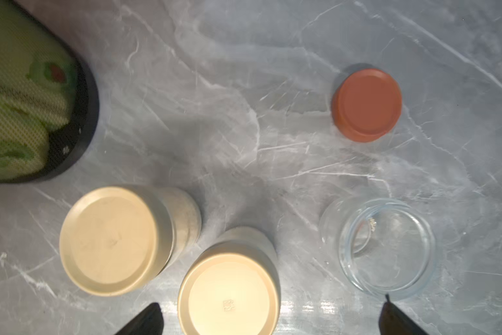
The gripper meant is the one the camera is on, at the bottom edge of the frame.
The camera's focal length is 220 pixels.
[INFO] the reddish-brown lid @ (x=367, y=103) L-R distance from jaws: Right: 5 inches.
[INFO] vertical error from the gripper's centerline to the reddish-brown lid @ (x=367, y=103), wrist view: Up: 2 inches.
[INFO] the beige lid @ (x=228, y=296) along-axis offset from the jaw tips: 2 inches.
